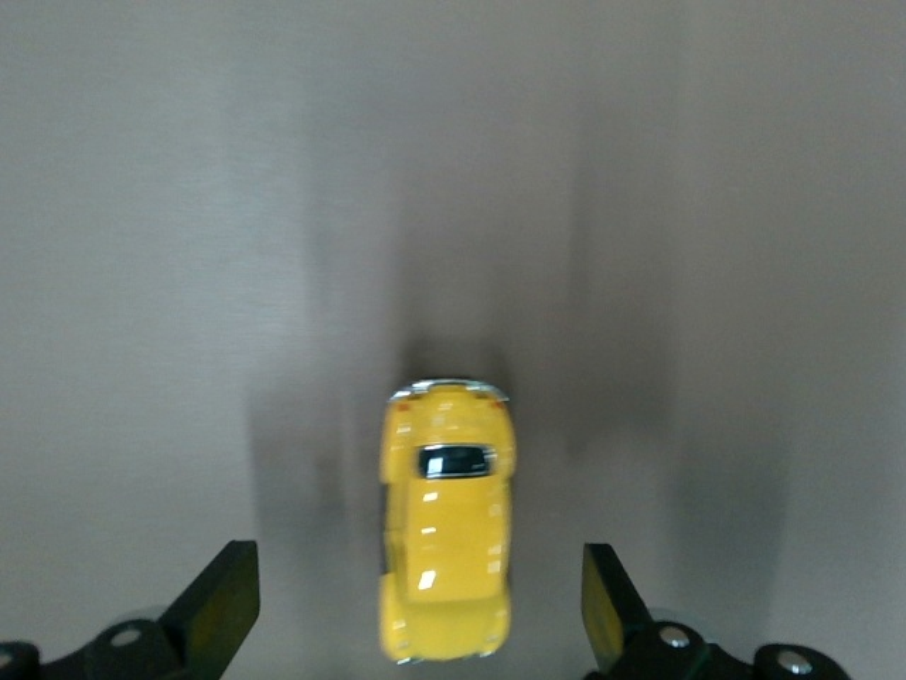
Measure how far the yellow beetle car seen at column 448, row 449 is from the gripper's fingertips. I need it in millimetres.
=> Approx. 41 mm
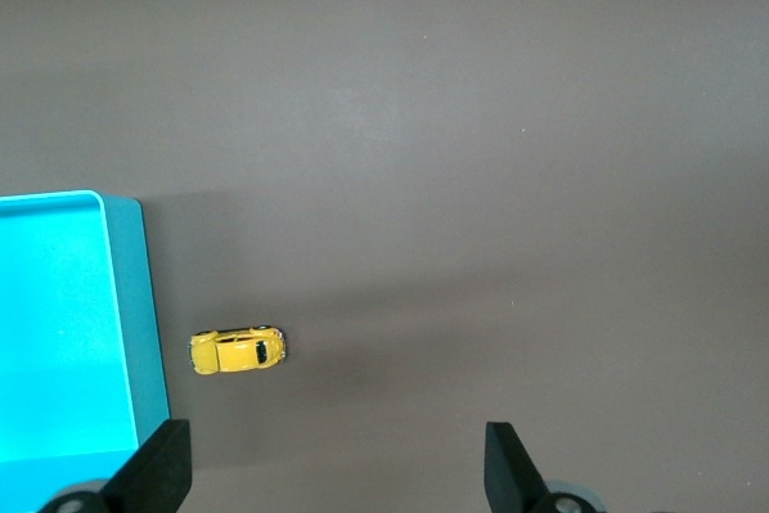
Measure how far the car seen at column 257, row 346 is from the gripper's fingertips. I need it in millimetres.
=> Approx. 362 mm
